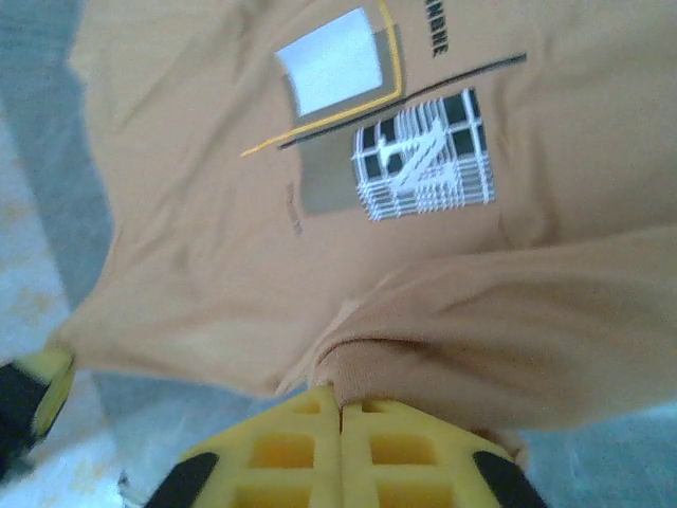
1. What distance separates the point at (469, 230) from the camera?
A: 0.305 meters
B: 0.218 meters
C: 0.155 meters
B
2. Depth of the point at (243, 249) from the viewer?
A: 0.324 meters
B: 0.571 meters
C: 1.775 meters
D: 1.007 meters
A
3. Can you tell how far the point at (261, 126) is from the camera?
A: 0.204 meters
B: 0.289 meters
B
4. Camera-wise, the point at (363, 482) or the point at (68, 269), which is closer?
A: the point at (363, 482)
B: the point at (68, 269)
A
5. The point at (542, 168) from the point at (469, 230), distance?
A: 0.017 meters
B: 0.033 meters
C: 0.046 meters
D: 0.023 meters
C
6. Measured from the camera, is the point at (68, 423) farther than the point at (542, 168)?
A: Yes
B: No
A
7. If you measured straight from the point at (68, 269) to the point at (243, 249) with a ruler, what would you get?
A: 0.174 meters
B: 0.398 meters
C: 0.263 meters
B
